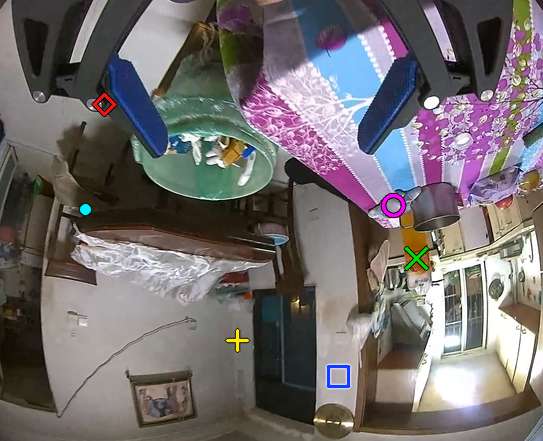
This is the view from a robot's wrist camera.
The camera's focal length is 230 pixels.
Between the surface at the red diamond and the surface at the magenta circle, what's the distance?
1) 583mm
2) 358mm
1) 583mm

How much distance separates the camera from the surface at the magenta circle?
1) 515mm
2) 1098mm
1) 515mm

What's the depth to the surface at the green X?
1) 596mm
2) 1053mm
1) 596mm

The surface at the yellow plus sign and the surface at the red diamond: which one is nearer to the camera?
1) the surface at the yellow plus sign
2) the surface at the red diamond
2) the surface at the red diamond

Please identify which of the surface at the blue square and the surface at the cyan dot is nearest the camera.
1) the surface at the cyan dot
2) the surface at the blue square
1) the surface at the cyan dot

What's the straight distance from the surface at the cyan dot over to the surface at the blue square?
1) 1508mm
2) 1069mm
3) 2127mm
3) 2127mm

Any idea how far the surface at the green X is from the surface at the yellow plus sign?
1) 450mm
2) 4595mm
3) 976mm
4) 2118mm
4) 2118mm

